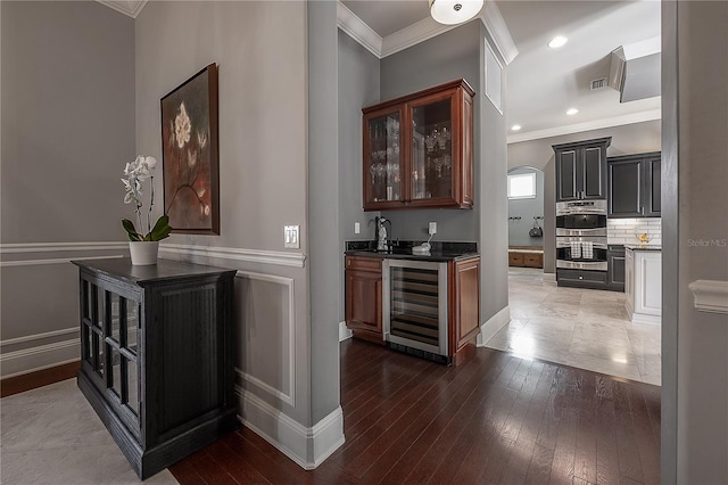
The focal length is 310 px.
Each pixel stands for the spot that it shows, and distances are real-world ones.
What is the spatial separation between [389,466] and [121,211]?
3.30m

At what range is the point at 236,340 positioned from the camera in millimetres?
1953

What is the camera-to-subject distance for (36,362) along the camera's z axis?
2.65 meters

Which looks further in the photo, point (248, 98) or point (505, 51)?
point (505, 51)

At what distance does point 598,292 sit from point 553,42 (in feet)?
14.9

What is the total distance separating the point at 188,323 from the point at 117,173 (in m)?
2.31

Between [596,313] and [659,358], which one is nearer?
[659,358]

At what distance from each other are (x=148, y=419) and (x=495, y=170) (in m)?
3.74

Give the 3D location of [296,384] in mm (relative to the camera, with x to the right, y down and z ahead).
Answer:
(-349, 731, 1623)

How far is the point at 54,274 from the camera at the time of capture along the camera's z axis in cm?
276

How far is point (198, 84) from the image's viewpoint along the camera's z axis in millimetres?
2186

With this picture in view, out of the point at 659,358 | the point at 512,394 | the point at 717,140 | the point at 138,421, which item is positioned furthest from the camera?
the point at 659,358

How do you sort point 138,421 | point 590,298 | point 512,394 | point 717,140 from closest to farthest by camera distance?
1. point 717,140
2. point 138,421
3. point 512,394
4. point 590,298

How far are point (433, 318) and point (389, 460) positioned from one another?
140 centimetres

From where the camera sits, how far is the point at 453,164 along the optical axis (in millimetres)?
3070

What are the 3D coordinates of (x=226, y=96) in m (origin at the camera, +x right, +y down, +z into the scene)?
(-0.89, -0.94, 2.03)

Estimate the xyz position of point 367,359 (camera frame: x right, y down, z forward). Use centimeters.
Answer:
(4, 107, 290)

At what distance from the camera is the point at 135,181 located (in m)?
2.17

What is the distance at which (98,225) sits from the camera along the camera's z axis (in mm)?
2998

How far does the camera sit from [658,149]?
610 cm

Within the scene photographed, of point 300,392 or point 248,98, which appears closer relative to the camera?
point 300,392

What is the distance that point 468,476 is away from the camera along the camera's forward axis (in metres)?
1.49

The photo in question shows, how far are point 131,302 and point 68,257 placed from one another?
186 centimetres
